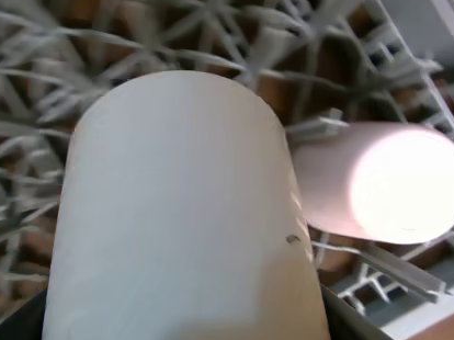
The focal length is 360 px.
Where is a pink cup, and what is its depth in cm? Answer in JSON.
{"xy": [383, 183], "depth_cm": 16.2}
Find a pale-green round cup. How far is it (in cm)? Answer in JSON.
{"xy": [180, 211], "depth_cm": 7.2}
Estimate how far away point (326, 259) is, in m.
0.27
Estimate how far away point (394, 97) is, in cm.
25.3
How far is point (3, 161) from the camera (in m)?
0.28
